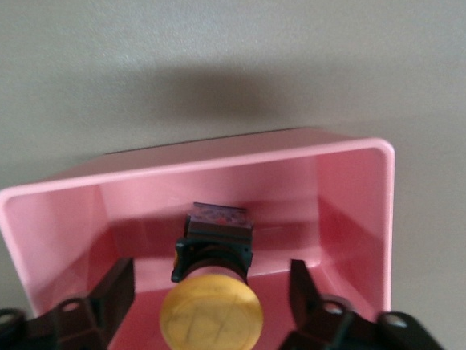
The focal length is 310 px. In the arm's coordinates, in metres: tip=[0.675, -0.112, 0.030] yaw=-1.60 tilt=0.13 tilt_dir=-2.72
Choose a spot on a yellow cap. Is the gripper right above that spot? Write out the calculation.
Yellow cap: at (212, 310)
Where the gripper would land: (214, 241)
Gap right in the picture ≈ 0.000 m
Gap up in the picture ≈ 0.017 m, after correcting for the viewing angle (in raw pixels, the point is below the landing spot)
Picture right, in the arm's axes = (cos(yaw), sin(yaw)) = (cos(-1.60), sin(-1.60)) = (-0.029, -1.000)
Picture up, in the arm's axes = (-sin(yaw), cos(yaw)) = (1.000, -0.029)
Move = gap right × picture right + gap up × picture up = 0.000 × (-0.029, -1.000) + 0.017 × (1.000, -0.029) = (0.017, 0.000) m
Target = tip + move = (0.675, -0.112) + (0.017, 0.000) = (0.692, -0.112) m
Length of the move = √(0.017² + 0.000²) = 0.017 m
Lined up (within 0.02 m)? 0.017 < 0.02, so yes
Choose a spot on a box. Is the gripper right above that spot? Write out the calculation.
Box: at (314, 187)
Where the gripper would land: (214, 241)
Gap right in the picture ≈ 0.061 m
Gap up in the picture ≈ 0.035 m
Picture right, in the arm's axes = (cos(yaw), sin(yaw)) = (cos(-1.60), sin(-1.60)) = (-0.029, -1.000)
Picture up, in the arm's axes = (-sin(yaw), cos(yaw)) = (1.000, -0.029)
Move = gap right × picture right + gap up × picture up = 0.061 × (-0.029, -1.000) + 0.035 × (1.000, -0.029) = (0.033, -0.062) m
Target = tip + move = (0.675, -0.112) + (0.033, -0.062) = (0.708, -0.174) m
Length of the move = √(0.033² + (-0.062)²) = 0.070 m
Lined up (within 0.02 m)? 0.070 ≥ 0.02, so no
